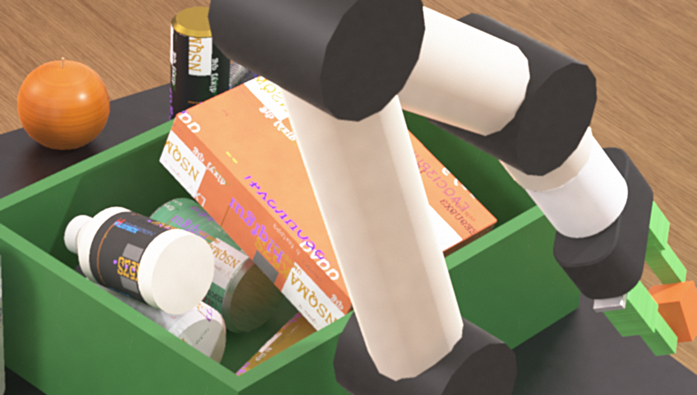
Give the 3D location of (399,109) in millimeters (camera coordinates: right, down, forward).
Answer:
(30, -50, 1305)

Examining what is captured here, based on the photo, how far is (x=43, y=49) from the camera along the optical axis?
3.659 metres

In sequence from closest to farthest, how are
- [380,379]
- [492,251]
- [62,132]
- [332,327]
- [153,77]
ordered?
1. [380,379]
2. [332,327]
3. [492,251]
4. [62,132]
5. [153,77]

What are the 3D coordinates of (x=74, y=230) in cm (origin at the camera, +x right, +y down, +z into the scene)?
(-21.0, 2.6, 173.9)

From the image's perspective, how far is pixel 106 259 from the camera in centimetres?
168.7

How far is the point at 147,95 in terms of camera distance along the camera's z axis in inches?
84.38

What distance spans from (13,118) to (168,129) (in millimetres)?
1653

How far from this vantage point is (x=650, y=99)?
3627 mm

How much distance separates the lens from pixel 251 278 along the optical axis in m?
1.794

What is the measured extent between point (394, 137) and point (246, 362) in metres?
0.536

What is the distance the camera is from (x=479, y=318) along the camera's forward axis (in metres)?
1.775

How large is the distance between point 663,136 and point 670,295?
1.866 metres

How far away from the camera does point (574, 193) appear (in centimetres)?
155.0

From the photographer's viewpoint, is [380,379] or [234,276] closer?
[380,379]

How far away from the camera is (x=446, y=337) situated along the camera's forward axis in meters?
1.425

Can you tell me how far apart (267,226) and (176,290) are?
103mm

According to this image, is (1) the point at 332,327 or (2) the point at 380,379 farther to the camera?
(1) the point at 332,327
